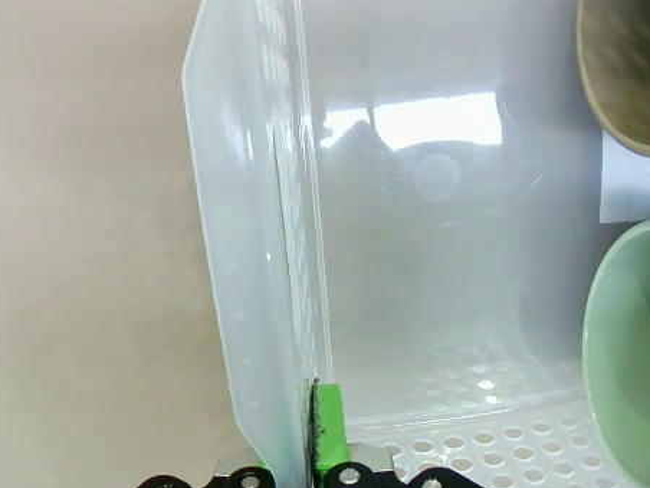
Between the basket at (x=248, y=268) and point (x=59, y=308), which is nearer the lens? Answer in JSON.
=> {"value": "basket at (x=248, y=268)"}
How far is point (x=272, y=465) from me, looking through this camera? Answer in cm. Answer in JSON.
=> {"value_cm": 9.8}
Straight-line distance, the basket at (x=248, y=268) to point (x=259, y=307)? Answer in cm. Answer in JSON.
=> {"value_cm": 0.8}
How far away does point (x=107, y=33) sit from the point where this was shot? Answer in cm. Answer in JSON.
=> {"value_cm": 16.7}
